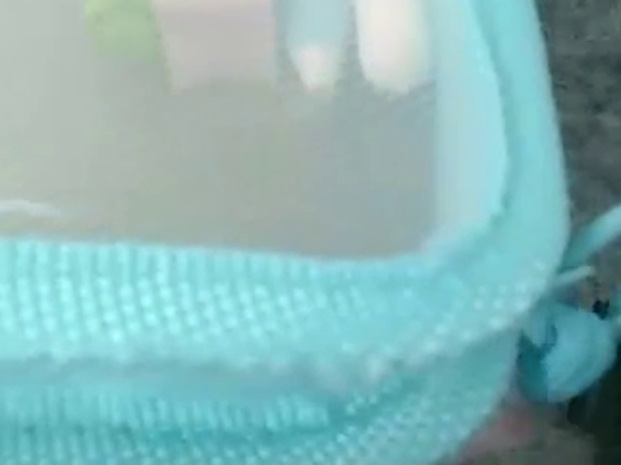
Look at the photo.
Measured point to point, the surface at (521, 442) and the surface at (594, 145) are 5.7 centimeters apart.
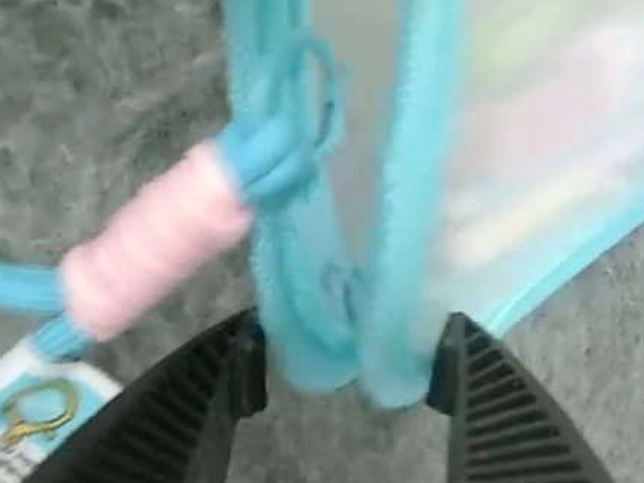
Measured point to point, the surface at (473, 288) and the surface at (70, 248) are 11.0 centimeters apart.
